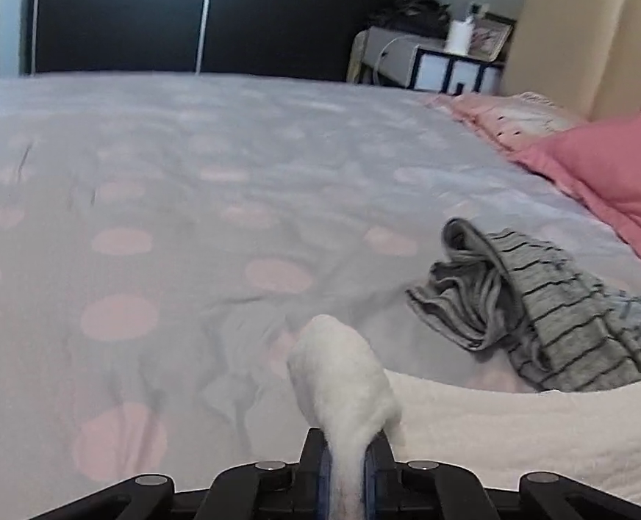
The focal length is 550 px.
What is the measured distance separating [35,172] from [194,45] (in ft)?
5.608

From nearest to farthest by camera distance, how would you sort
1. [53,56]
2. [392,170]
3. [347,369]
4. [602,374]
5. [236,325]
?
[347,369], [602,374], [236,325], [392,170], [53,56]

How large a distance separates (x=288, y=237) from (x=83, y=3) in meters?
1.961

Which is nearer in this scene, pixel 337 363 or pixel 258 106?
pixel 337 363

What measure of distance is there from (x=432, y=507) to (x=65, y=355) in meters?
0.411

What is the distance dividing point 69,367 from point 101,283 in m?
0.130

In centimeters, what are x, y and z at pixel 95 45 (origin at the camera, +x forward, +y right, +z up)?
(211.8, -97.3, 94.0)

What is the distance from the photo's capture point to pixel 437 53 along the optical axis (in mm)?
1774

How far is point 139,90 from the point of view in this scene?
4.015 ft

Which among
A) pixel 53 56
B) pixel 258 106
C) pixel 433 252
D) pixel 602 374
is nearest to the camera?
pixel 602 374

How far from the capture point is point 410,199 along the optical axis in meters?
0.854

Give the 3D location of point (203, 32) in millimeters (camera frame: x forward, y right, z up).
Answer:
(2226, -514, 997)

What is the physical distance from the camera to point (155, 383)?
41.8cm

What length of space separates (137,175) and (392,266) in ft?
1.325

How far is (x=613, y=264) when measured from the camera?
787mm

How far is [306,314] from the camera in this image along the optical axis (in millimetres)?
537

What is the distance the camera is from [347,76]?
2434 millimetres

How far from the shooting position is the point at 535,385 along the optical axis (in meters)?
0.496

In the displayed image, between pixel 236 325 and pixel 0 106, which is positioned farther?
pixel 0 106

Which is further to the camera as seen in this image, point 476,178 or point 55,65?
point 55,65

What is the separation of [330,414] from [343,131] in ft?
3.386

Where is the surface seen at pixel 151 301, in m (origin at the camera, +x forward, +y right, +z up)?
(0.516, -0.164, -0.038)

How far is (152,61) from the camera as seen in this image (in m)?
2.234
